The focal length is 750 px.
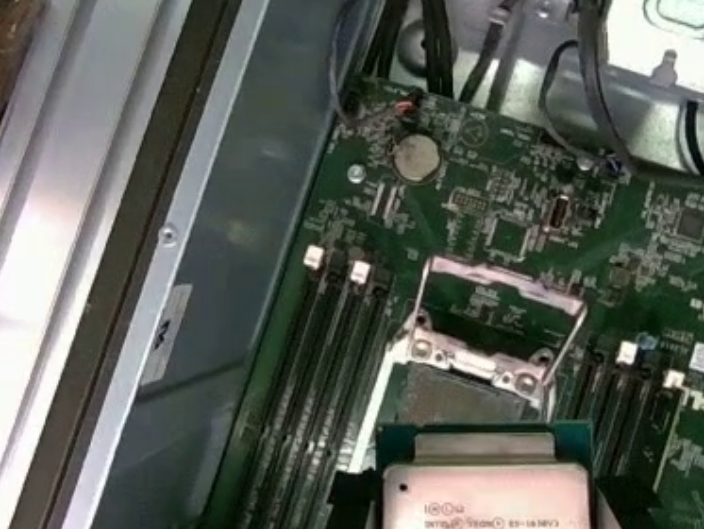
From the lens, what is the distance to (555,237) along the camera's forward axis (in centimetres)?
31.7

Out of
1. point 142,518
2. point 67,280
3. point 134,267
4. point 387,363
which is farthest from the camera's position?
point 67,280

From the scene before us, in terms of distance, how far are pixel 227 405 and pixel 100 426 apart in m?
0.137

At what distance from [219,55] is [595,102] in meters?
0.140

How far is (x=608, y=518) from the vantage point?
0.432 ft

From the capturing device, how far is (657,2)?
0.233m

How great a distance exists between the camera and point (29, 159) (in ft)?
1.245

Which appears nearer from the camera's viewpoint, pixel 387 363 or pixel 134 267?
pixel 134 267

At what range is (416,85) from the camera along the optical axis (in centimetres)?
34.4

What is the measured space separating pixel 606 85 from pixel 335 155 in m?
0.129

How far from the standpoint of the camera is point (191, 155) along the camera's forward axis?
0.186 m

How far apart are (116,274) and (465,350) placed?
16.7 cm

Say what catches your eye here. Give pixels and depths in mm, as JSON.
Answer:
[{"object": "cpu cover", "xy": [495, 308], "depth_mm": 321}]

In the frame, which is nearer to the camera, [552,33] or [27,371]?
[552,33]

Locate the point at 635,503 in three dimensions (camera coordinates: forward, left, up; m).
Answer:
(0.131, -0.050, -0.043)

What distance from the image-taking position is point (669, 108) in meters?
0.323

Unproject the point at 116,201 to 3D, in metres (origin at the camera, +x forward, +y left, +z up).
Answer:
(0.373, 0.113, 0.031)

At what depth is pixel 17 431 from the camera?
1.245 feet
